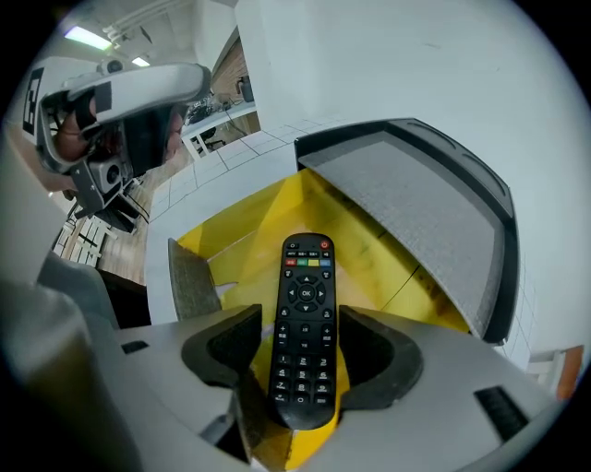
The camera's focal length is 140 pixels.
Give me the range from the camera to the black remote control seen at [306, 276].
It's about 4.4 inches away.

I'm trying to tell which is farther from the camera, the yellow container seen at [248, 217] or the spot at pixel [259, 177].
The spot at pixel [259, 177], it's more distant.

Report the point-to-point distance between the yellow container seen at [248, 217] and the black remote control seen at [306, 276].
Approximately 3.4 inches.

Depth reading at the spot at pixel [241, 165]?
Estimated at 9.7 inches.

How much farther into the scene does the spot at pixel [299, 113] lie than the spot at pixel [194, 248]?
It's 19.5 inches farther away.

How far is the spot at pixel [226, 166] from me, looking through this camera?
9.9 inches or so.

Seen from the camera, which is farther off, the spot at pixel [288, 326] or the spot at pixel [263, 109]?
The spot at pixel [263, 109], it's more distant.

